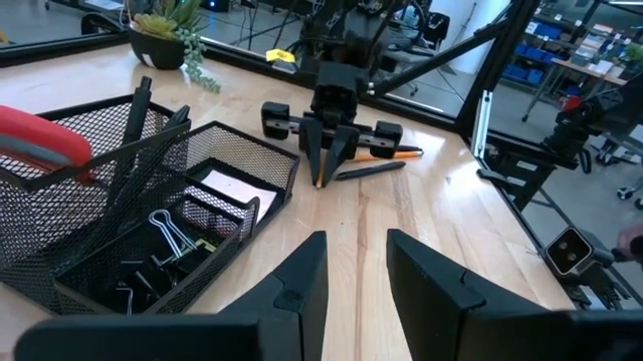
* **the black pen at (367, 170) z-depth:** 0.43 meters
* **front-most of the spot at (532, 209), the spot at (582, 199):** The spot at (532, 209)
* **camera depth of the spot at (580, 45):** 4.04 meters
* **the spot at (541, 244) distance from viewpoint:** 0.40 meters
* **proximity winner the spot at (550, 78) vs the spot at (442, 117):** The spot at (442, 117)
